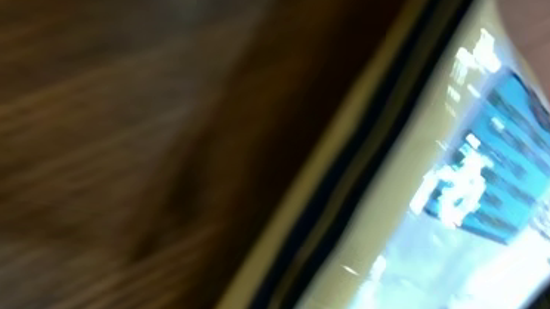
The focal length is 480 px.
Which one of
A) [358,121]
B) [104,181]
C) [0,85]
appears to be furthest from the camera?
[358,121]

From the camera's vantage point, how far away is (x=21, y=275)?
0.269 feet

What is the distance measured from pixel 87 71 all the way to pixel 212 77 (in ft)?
0.08

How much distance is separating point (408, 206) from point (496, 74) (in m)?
0.03

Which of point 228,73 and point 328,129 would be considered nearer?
point 228,73

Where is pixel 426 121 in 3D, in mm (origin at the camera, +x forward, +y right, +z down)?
(99, 29, -6)

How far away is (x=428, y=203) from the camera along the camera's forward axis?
0.349 ft

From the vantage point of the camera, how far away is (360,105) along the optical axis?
10.8 cm

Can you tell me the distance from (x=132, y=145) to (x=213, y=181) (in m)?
0.02

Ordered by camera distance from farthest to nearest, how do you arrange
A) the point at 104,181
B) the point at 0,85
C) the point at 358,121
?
the point at 358,121 > the point at 104,181 > the point at 0,85

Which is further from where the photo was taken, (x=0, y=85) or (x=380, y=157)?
(x=380, y=157)

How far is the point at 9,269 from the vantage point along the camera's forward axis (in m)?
0.08

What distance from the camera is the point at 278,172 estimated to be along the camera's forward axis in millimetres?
117

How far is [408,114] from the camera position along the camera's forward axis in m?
0.10

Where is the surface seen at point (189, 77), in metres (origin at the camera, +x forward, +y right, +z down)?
(0.085, -0.015, -0.014)

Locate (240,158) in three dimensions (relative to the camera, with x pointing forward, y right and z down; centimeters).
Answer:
(10.5, -0.8, 0.1)

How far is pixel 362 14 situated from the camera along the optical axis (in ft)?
0.35

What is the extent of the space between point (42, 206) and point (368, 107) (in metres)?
0.07

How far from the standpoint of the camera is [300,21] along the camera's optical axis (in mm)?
95

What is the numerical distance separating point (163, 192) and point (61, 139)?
2.6 centimetres

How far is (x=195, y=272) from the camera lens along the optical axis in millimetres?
117

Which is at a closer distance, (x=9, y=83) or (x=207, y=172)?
(x=9, y=83)

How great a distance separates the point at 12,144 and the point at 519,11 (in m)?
0.14
